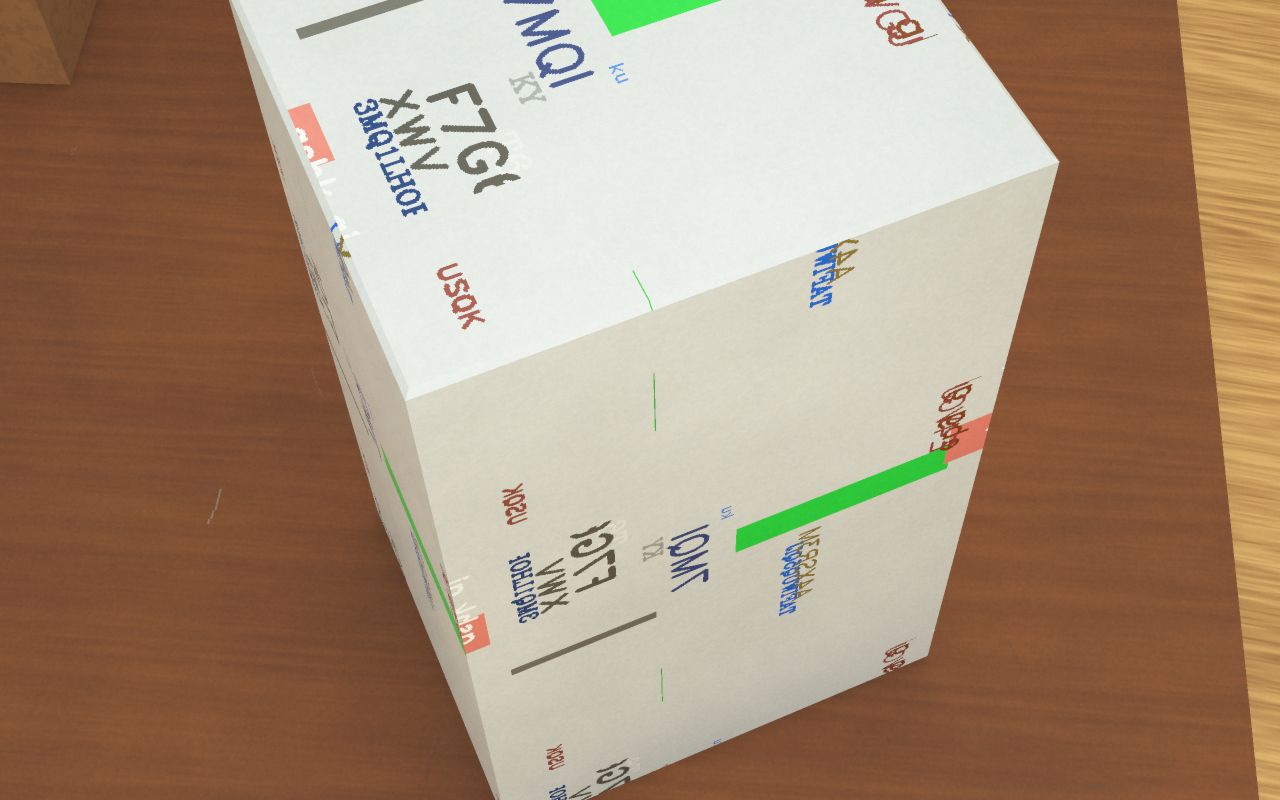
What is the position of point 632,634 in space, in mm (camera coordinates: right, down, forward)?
(-1, 33, 255)

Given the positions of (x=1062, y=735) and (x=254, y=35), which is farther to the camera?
(x=1062, y=735)

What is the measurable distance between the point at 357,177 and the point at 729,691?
120mm

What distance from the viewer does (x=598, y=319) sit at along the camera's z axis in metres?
0.19

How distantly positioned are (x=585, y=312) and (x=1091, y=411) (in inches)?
6.81

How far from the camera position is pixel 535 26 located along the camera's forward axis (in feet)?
0.70

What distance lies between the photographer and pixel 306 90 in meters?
0.21

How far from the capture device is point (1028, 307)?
0.35 m

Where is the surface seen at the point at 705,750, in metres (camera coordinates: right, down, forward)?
(0.011, 0.059, 0.304)

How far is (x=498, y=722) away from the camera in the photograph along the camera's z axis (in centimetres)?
26.0

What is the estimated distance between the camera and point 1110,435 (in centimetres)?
33.5

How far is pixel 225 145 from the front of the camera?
0.38 metres

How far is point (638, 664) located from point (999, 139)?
10.0cm

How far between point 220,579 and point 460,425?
0.14 meters

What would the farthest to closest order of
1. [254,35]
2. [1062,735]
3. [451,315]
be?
[1062,735] → [254,35] → [451,315]

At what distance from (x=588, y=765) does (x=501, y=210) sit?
0.389 ft

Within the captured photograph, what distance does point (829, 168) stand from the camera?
0.20 meters

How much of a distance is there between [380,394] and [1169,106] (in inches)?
8.80

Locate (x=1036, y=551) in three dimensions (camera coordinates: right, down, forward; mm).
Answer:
(71, 27, 323)

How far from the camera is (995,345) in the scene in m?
0.23

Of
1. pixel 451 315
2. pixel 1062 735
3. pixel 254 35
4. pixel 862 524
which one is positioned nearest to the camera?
pixel 451 315

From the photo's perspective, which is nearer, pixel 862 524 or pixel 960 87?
pixel 960 87
